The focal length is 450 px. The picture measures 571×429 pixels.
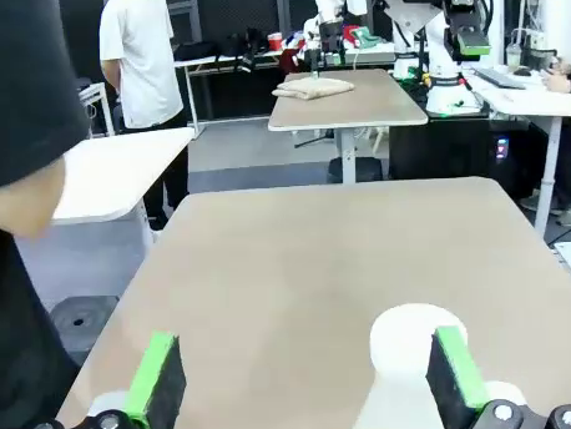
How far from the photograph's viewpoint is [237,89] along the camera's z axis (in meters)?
4.497

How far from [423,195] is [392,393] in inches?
22.84

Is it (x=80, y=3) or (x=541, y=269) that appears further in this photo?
(x=80, y=3)

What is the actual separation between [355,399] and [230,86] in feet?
14.467

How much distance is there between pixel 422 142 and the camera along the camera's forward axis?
1866 mm

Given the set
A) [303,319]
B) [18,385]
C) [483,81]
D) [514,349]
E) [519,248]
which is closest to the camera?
[18,385]

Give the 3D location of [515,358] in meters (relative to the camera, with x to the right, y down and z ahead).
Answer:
(0.232, 0.147, 0.401)

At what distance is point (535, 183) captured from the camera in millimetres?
2423

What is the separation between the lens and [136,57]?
1976 mm

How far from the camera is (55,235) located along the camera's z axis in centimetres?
297.6

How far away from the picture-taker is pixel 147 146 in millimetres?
1220

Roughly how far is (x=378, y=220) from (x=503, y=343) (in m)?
0.310

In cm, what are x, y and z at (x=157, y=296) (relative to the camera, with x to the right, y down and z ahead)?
(-16.9, 10.7, 57.2)

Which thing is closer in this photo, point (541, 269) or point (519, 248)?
point (541, 269)

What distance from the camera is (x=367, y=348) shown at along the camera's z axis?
0.451 metres

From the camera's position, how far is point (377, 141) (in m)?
2.923

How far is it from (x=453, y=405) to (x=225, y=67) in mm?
4252

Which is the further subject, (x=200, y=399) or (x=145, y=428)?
(x=200, y=399)

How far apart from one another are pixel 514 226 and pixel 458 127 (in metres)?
1.259

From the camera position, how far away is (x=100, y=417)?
0.103 metres

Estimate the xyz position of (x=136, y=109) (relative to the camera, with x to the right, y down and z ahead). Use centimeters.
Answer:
(-73.2, -51.4, 209.1)

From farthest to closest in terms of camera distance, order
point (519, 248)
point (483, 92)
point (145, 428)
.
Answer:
point (483, 92)
point (519, 248)
point (145, 428)

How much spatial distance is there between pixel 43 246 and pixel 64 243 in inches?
6.90
